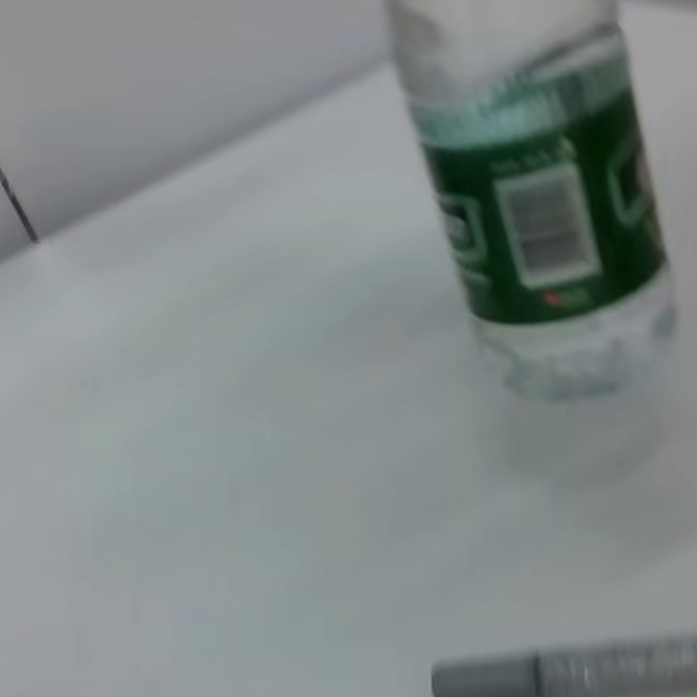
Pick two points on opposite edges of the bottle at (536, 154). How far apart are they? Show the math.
Actual size ~ 6.2 cm
Endpoints: (430, 175), (642, 134)
Size in pixels = sqrt((642 - 430)**2 + (175 - 134)**2) = 216 px
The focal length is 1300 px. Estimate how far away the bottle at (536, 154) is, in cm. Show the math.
Distance from the camera = focal length * actual size / size in pixels = 1300 * 6.2 / 216 = 37.3 cm
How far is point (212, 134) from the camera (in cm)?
92.2
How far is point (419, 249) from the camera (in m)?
0.661
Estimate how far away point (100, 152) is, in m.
0.902
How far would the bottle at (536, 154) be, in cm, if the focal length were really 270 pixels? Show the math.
Distance from the camera = focal length * actual size / size in pixels = 270 * 6.2 / 216 = 7.8 cm
